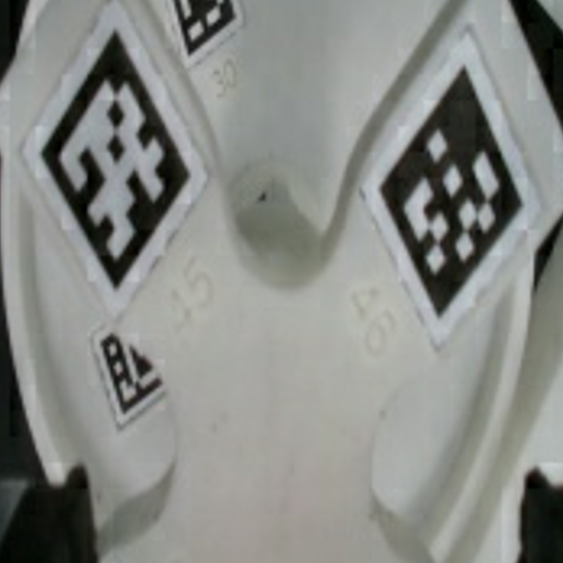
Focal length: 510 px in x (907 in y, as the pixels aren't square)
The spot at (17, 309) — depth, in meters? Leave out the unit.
0.197
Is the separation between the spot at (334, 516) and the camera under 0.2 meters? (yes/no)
yes
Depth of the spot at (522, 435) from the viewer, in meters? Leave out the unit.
0.199
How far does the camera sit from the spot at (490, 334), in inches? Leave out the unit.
8.4
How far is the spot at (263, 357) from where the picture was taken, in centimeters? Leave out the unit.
10.3
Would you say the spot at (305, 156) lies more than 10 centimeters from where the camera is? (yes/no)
yes
